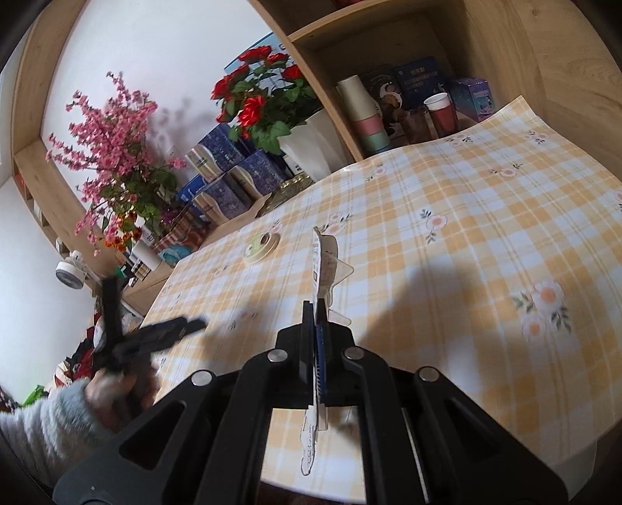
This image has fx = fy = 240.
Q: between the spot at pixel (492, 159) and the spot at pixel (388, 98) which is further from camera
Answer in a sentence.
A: Measured from the camera, the farther of the spot at pixel (492, 159) and the spot at pixel (388, 98) is the spot at pixel (388, 98).
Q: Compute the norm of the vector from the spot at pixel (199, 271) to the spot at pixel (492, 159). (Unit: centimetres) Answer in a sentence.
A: The distance from the spot at pixel (199, 271) to the spot at pixel (492, 159) is 74.4 centimetres.
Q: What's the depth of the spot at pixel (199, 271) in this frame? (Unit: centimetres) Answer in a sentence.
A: The distance between the camera and the spot at pixel (199, 271) comes out to 62.7 centimetres.
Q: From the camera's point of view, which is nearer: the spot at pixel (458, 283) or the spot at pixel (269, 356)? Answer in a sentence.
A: Measured from the camera, the closer of the spot at pixel (458, 283) and the spot at pixel (269, 356) is the spot at pixel (269, 356).
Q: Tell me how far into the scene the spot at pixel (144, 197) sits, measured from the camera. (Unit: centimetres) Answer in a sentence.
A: The spot at pixel (144, 197) is at a depth of 96.1 centimetres.
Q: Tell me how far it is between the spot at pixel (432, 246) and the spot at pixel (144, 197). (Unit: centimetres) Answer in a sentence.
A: The direct distance between the spot at pixel (432, 246) and the spot at pixel (144, 197) works out to 122.6 centimetres.
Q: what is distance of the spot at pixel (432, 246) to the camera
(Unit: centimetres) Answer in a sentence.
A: From where the picture was taken, the spot at pixel (432, 246) is about 26.7 centimetres away.
